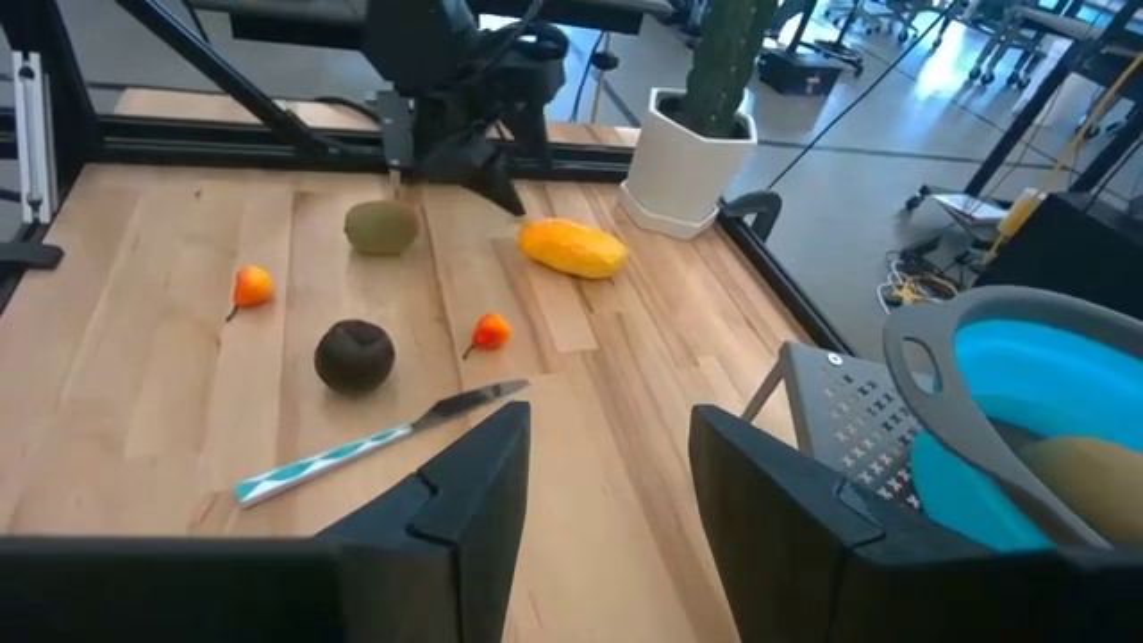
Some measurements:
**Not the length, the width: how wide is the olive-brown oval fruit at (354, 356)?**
5.6 cm

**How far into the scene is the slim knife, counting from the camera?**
37.2 cm

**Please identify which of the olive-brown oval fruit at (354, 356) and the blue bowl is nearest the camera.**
The blue bowl

